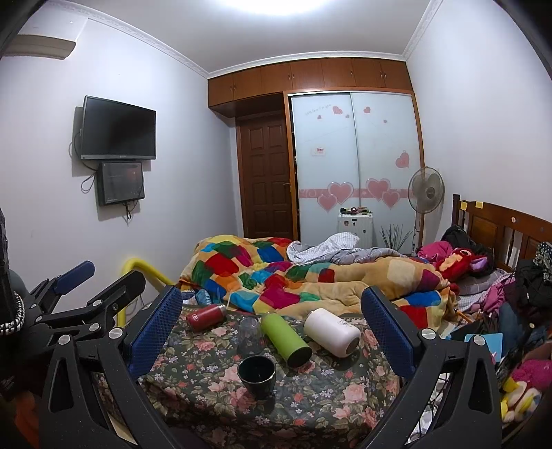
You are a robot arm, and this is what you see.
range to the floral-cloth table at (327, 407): 29.5 cm
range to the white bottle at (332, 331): 43.2 cm
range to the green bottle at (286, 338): 45.1 cm
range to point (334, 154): 216.2 cm
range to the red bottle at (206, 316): 57.7 cm
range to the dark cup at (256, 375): 36.7 cm
